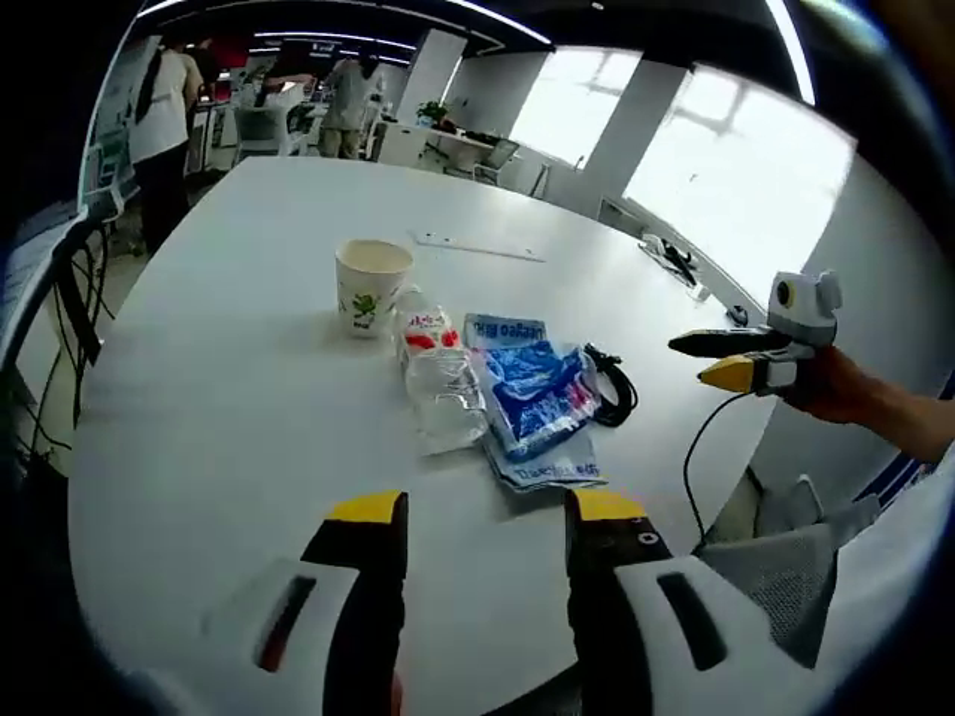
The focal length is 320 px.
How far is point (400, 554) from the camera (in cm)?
7.7
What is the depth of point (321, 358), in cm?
26.2
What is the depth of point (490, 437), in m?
0.260
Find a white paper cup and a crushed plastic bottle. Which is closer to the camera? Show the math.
White paper cup: pixel (373, 261), depth: about 28.8 cm
Crushed plastic bottle: pixel (442, 388), depth: about 24.5 cm
Comparison: 24.5 < 28.8
Closer to the camera: crushed plastic bottle
